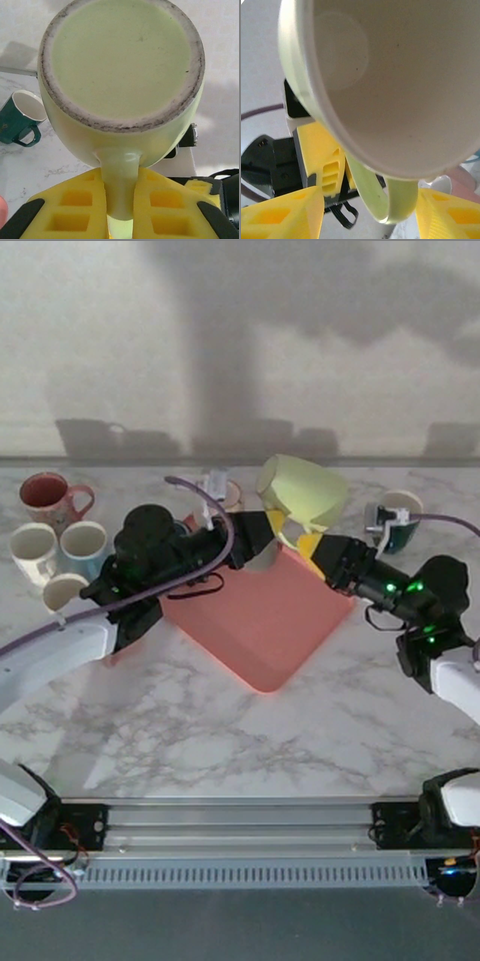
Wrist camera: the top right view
How far would my fingertips travel in a straight line to get to the handle at (401, 199), in metres?
0.025 m.
